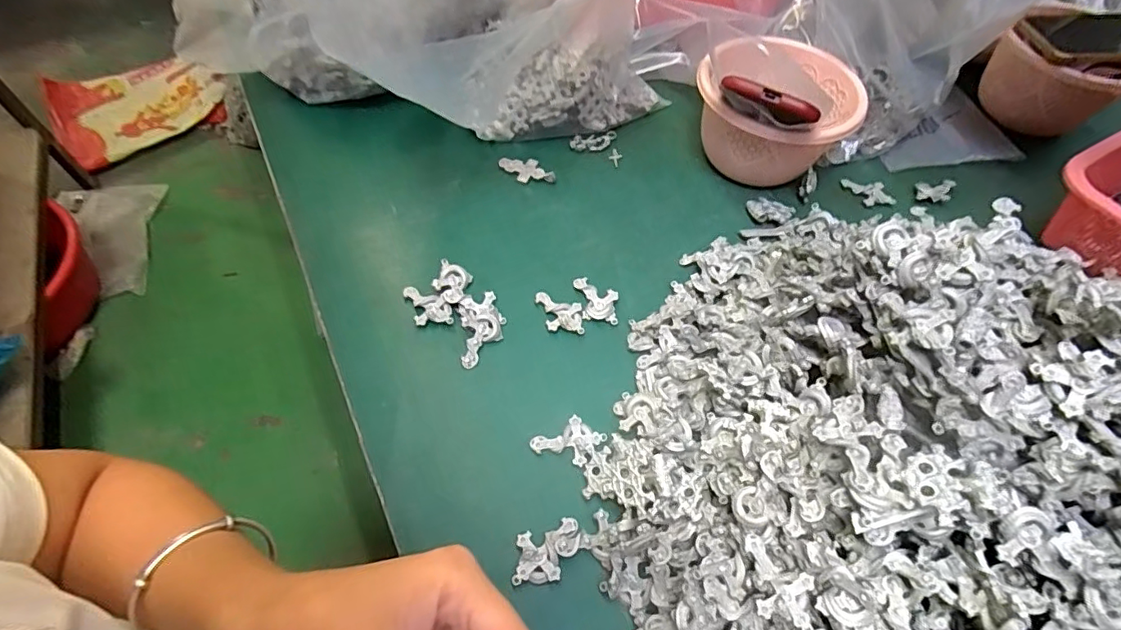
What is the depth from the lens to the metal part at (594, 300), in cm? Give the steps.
Edges: (585, 277), (586, 319)
Real span parallel to the image plane ≈ 3.5 cm
Span in the image = √((586 − 585)² + (319 − 277)²) = 42 px
Focal length ≈ 540 px
Distance from the camera = focal length × real span ÷ span in the image = 540 × 3.5 ÷ 42 = 45.0 cm
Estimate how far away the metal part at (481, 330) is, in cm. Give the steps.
Edges: (468, 295), (475, 367)
Real span parallel to the image plane ≈ 5.7 cm
Span in the image = √((475 − 468)² + (367 − 295)²) = 72 px
Distance from the camera = focal length × real span ÷ span in the image = 540 × 5.7 ÷ 72 = 42.8 cm
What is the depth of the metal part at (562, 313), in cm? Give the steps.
Edges: (535, 303), (581, 304)
Real span parallel to the image plane ≈ 3.7 cm
Span in the image = √((581 − 535)² + (304 − 303)²) = 46 px
Distance from the camera = focal length × real span ÷ span in the image = 540 × 3.7 ÷ 46 = 43.4 cm
